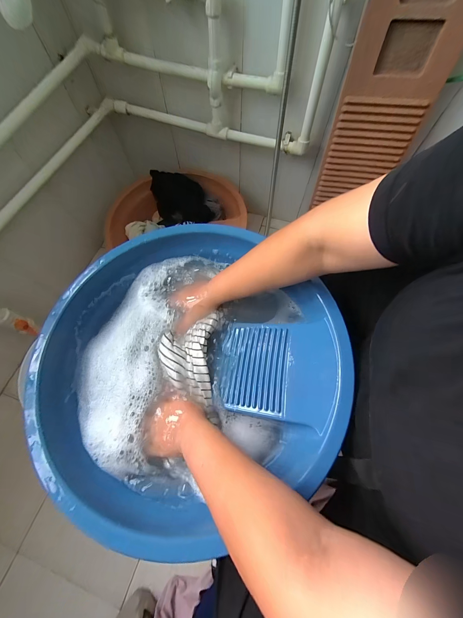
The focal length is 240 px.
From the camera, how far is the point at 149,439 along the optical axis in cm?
37.6

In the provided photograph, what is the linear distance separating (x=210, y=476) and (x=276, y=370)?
18.4cm

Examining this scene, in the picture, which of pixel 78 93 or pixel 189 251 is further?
pixel 78 93

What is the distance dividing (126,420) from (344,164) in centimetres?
78.4

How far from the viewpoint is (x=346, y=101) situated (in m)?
0.538

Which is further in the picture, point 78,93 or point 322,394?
point 78,93

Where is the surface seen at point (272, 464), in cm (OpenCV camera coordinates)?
(6.0, 23.0, 35.2)

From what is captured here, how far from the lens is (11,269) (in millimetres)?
712

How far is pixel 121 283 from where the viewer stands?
479 millimetres

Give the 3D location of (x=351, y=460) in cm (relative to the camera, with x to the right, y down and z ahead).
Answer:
(16.1, 20.3, 31.9)

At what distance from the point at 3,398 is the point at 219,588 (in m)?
0.829

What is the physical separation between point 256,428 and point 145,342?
0.245 meters

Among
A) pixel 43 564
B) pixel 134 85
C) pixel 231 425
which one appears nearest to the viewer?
pixel 231 425

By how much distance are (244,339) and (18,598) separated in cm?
84.7

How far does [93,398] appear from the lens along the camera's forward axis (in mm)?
401

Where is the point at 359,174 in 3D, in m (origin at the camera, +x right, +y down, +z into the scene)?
(0.353, -0.372, 0.658)

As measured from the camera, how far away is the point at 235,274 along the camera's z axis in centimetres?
39.3

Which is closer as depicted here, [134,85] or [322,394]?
[322,394]

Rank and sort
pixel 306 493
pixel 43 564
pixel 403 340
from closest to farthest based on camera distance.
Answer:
pixel 403 340 < pixel 306 493 < pixel 43 564

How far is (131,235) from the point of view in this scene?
2.899ft

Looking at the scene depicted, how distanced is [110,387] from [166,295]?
0.628 feet

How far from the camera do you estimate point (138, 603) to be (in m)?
0.538

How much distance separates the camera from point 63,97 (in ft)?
2.283
